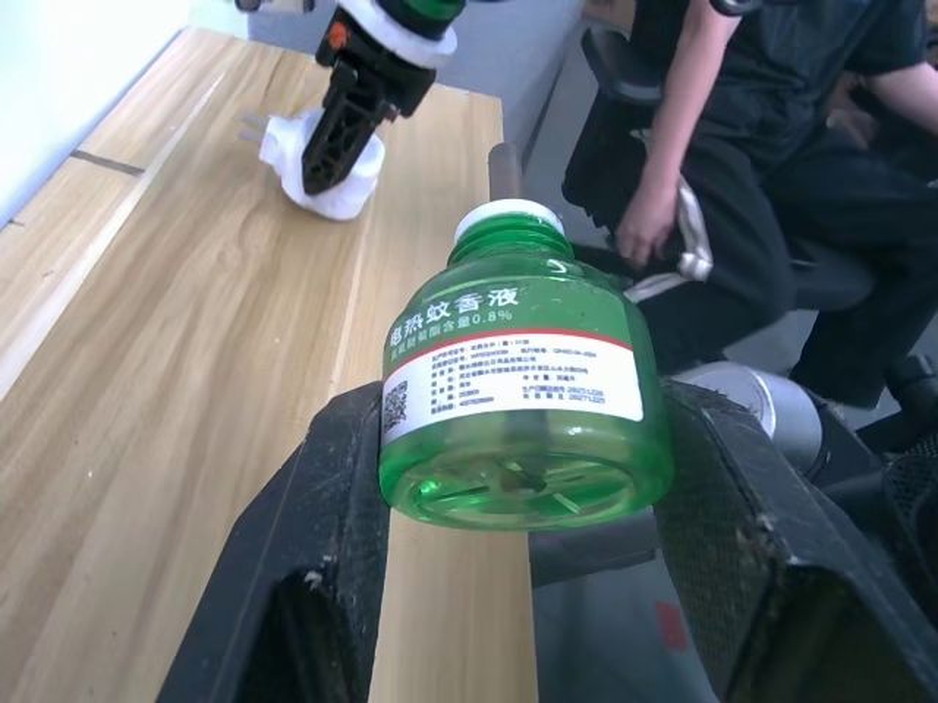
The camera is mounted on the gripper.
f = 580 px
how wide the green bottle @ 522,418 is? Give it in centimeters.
Around 3.8 centimeters across.

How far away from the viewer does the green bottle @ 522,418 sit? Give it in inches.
Somewhere near 2.7 inches.

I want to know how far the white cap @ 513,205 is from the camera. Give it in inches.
I'd say 4.1 inches.

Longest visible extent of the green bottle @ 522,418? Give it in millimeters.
Approximately 57 millimeters.

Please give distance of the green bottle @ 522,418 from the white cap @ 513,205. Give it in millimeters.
Straight line: 50 millimeters.

